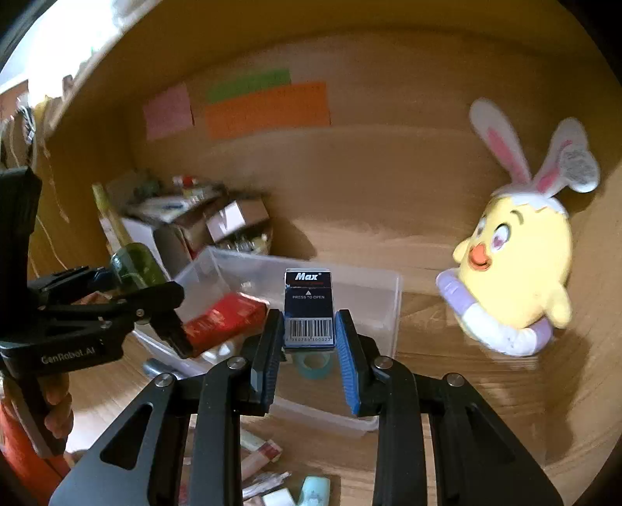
The point at column 230, row 338 lies at roughly 0.243 m from the camera.
The point at column 434, row 363 lies at roughly 0.223 m from the camera.
The point at column 324, row 370 lies at roughly 0.227 m from the camera.
The point at column 260, row 53 lies at roughly 0.239 m from the camera.
The point at column 468, row 330 lies at roughly 0.188 m from the camera.
The point at column 289, row 313 lies at roughly 0.126 m from the camera.
